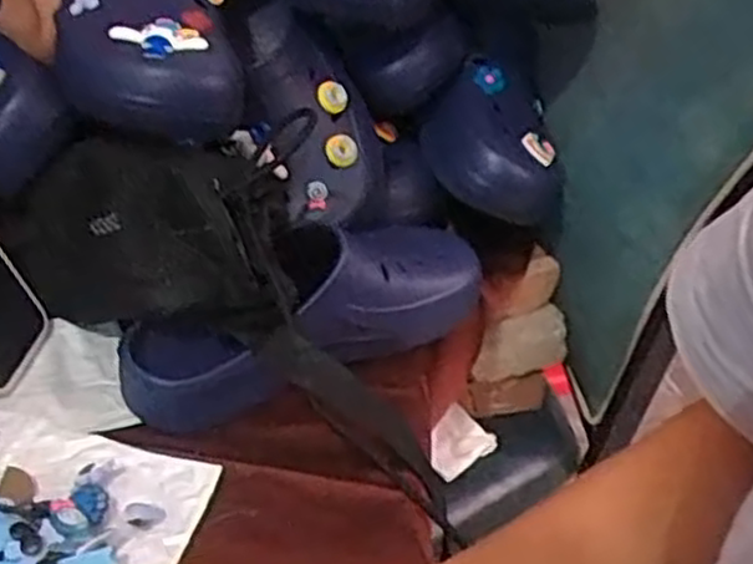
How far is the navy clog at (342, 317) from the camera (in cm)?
57.0
